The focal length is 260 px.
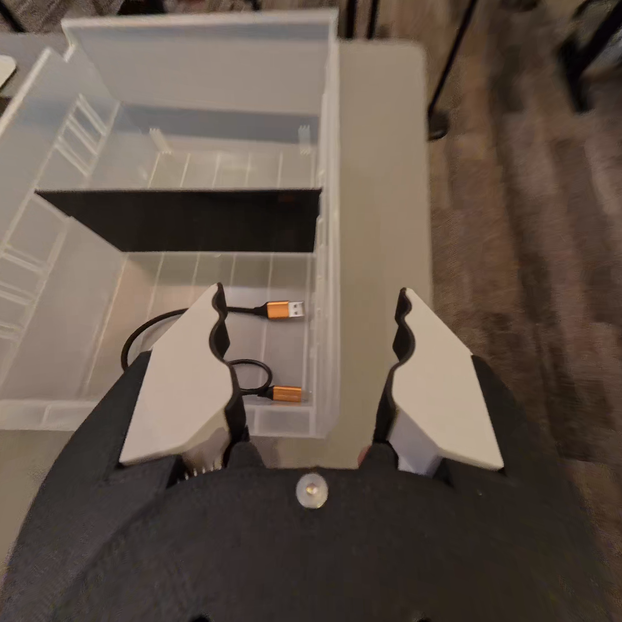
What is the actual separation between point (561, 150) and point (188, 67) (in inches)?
73.15

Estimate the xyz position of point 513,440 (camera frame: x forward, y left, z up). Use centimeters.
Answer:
(6.2, -4.8, -3.1)

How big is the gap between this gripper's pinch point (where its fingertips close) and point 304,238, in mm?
82

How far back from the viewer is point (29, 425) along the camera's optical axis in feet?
0.491

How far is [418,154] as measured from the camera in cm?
28.2

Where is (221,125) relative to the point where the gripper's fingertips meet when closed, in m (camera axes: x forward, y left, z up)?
(0.132, 0.099, 0.188)

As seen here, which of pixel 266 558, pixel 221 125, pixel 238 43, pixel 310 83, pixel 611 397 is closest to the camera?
pixel 266 558

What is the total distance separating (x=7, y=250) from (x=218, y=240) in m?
0.131

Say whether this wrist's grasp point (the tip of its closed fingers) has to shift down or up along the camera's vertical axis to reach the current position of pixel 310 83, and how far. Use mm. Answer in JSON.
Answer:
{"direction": "up", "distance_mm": 192}

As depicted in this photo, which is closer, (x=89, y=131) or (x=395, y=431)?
(x=395, y=431)

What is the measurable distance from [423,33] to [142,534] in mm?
2577

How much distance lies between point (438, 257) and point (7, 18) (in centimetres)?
226.9

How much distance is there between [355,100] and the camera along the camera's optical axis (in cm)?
31.4

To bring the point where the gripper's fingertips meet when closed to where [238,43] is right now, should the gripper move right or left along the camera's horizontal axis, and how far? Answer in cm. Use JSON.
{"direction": "left", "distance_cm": 5.8}

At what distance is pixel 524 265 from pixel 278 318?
4.286ft

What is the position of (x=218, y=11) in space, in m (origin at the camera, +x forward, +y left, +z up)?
(1.847, 0.654, 2.122)

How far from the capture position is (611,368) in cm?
95.9

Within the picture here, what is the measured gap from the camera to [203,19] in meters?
0.197

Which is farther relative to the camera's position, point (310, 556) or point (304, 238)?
point (304, 238)

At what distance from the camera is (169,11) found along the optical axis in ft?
6.072

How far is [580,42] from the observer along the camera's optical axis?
4.811 ft

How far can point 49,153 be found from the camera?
7.55 inches

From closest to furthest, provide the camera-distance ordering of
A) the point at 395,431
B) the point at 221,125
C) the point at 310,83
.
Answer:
the point at 395,431 < the point at 310,83 < the point at 221,125

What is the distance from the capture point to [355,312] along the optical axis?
8.81 inches

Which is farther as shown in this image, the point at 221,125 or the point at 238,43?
the point at 221,125

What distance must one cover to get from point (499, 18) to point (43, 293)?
9.325ft

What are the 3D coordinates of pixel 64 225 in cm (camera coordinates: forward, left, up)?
(20.1, 19.0, 6.6)
